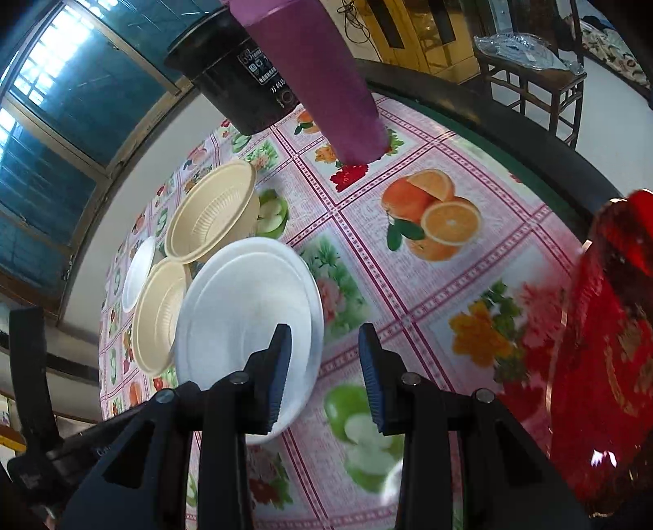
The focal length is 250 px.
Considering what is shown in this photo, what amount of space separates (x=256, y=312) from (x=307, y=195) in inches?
5.12

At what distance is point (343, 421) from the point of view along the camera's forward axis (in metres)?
0.15

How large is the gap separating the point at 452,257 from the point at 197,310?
0.21 metres

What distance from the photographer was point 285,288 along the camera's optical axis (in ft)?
0.64

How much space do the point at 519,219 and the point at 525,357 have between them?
0.10 m

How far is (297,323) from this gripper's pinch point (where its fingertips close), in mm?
63

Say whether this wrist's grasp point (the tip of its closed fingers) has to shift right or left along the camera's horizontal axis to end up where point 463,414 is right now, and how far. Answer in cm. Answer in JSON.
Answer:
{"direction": "right", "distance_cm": 4.5}

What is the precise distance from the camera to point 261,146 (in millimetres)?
358

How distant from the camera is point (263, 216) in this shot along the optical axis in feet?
0.91

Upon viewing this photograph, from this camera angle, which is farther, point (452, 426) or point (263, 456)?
point (263, 456)

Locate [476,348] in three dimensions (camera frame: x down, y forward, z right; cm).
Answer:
(5.0, 13.1, 9.6)

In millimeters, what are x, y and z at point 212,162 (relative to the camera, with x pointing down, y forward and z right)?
(-213, 433, -221)

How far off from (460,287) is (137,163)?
138.1cm

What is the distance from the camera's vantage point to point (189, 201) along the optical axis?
0.30 meters

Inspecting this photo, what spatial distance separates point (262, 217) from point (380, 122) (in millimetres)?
165

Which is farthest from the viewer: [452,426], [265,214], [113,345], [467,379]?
[113,345]

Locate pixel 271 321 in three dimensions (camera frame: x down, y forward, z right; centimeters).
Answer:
(4.4, 20.3, -4.3)

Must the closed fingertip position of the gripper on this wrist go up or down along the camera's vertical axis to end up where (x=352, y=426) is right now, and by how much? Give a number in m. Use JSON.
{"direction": "down", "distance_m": 0.072}

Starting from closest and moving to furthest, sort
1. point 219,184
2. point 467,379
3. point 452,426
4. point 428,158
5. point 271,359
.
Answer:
point 452,426 < point 271,359 < point 467,379 < point 428,158 < point 219,184

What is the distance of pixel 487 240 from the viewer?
152 mm

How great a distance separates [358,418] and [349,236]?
5.66 inches

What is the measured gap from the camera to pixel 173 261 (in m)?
0.26

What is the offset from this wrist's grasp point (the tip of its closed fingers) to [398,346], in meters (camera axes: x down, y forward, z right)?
(0.015, 0.028, 0.049)

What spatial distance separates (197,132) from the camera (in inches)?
38.32

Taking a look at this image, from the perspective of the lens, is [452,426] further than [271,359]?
No

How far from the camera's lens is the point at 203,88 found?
304 millimetres
